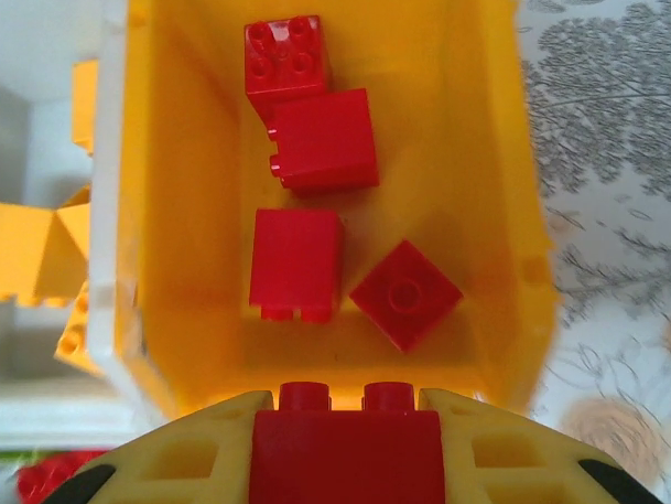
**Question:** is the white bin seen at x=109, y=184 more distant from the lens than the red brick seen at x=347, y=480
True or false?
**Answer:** true

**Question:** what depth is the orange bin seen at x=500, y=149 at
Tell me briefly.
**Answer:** It's roughly 11.7cm from the lens.

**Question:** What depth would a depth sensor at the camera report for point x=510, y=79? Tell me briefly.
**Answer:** Estimated at 11.9cm.

